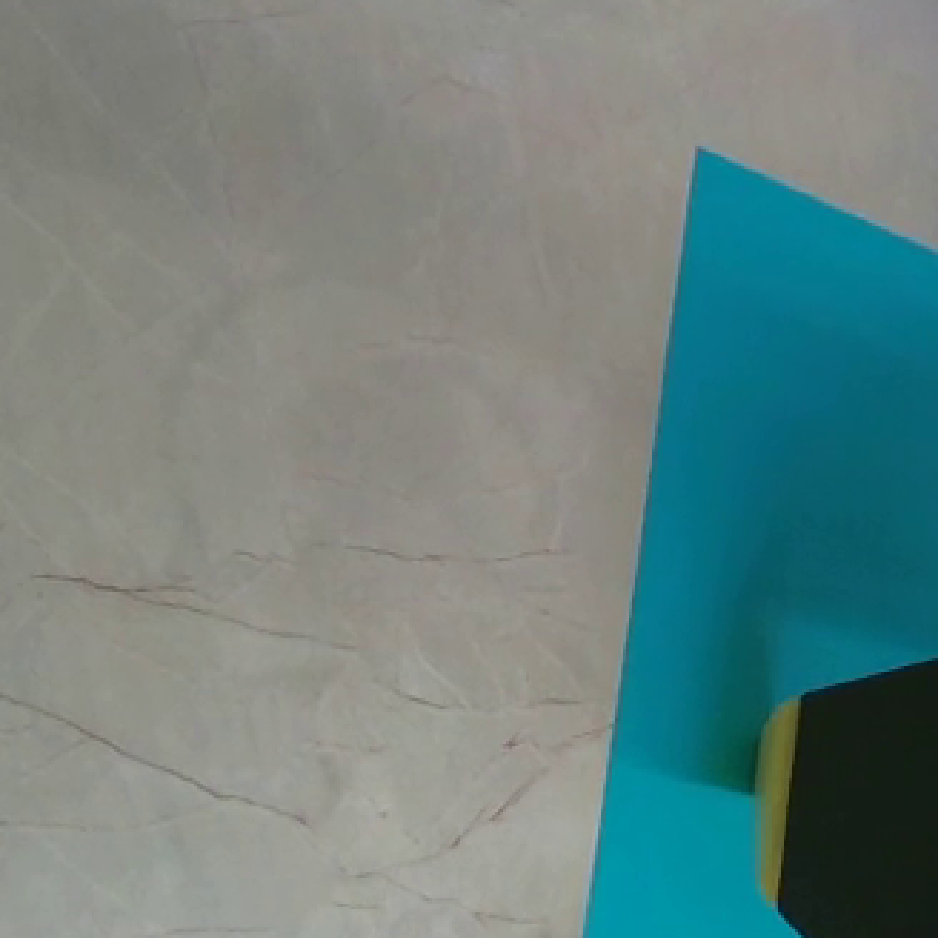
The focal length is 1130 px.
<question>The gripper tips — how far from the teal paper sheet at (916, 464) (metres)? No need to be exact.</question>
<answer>approx. 0.19 m</answer>
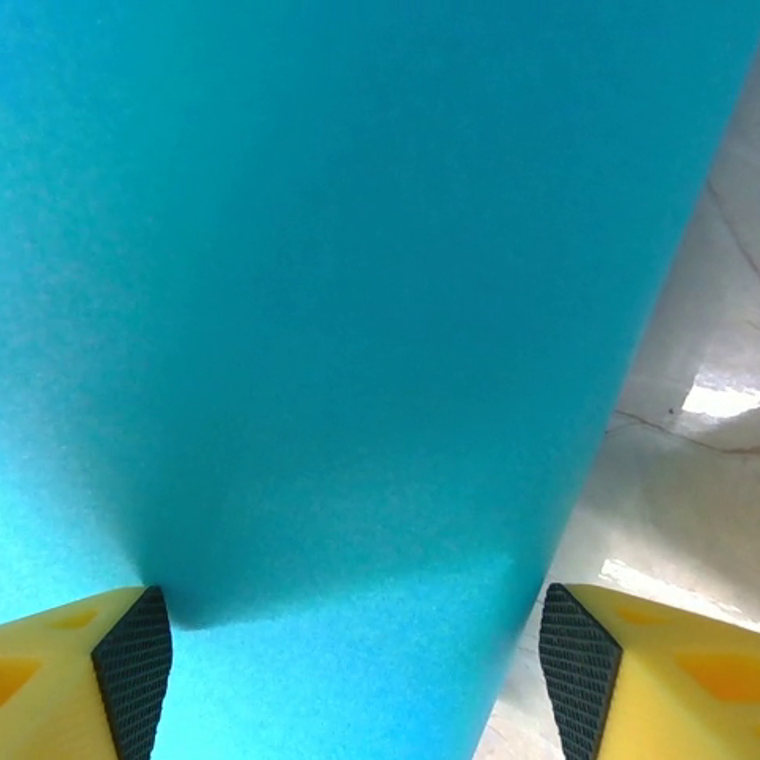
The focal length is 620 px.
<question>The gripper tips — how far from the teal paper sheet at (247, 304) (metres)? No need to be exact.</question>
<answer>approx. 0.05 m</answer>
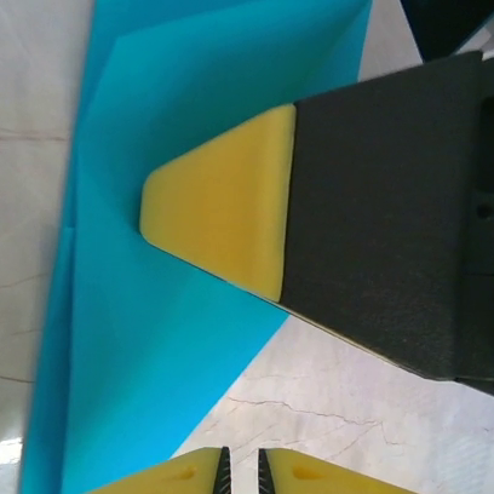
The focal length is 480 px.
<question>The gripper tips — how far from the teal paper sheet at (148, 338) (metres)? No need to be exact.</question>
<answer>approx. 0.04 m</answer>
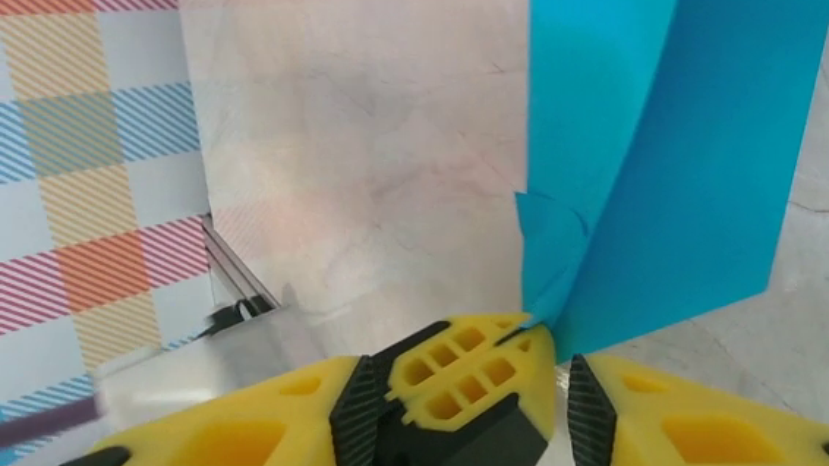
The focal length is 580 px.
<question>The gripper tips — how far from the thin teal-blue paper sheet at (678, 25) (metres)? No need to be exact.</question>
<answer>approx. 0.12 m</answer>
